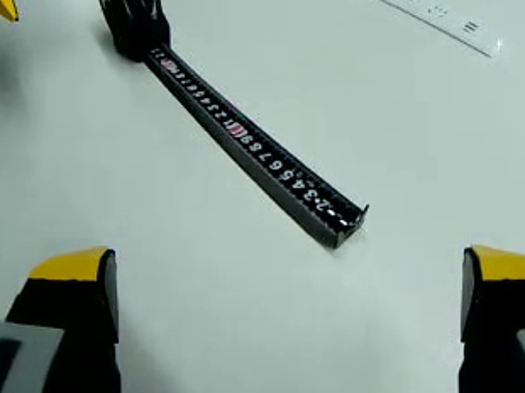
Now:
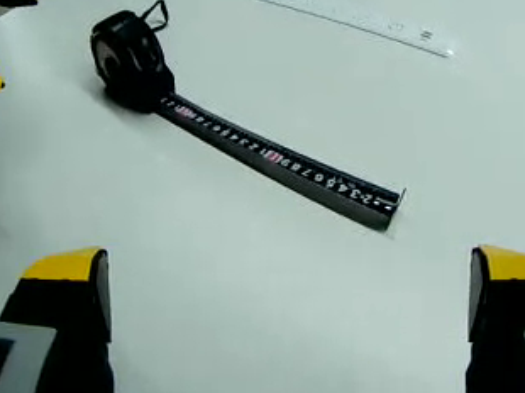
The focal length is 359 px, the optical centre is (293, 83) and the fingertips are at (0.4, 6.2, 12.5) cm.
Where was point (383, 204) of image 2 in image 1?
[338, 216]
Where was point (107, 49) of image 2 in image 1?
out of view
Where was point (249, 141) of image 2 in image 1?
[219, 108]
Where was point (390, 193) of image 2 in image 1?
[351, 206]
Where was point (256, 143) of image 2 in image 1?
[225, 111]
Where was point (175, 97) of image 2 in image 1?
[166, 49]
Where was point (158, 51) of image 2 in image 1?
out of view
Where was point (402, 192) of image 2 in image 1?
[364, 208]
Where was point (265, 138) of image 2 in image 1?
[235, 107]
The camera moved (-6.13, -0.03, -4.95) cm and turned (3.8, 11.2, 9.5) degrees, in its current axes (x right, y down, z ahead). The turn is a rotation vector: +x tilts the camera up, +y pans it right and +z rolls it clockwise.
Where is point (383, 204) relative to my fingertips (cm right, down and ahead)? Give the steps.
Same point in image 1: (338, 216)
Lens distortion: small
Corrected for the turn = (338, 216) rotated by (-3.8, -11.2, -9.5) degrees = (292, 238)
Disparity in x = 292 − 383 = -91 px
Pixels from centre = 292 − 293 = -1 px
Depth = (focal length × move right − pixels from centre × move ahead) ÷ disparity = (359 × (-6.13) − (-1) × (-4.95)) ÷ (-91) = (-2200.67 − 4.95) ÷ (-91) = -2205.62 ÷ (-91) = 24.2 cm
Right of the camera ≈ 6.5 cm
Down from the camera ≈ 8.7 cm
From the fingertips = (right, down, depth) − fingertips = (6.5, 8.7, 24.2) − (0.4, 6.2, 12.5) = (6.1, 2.5, 11.7) cm
Between the fingers? no
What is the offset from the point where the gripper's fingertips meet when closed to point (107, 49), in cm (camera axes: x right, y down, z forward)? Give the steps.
Same point in image 1: out of view, so can't triangulate
Depth ≈ 30.5 cm
Right of the camera ≈ -17.5 cm
Down from the camera ≈ -3.2 cm
From the fingertips = (right, down, depth) − fingertips = (-17.5, -3.2, 30.5) − (0.4, 6.2, 12.5) = (-17.9, -9.4, 18.0) cm
Between the fingers? no
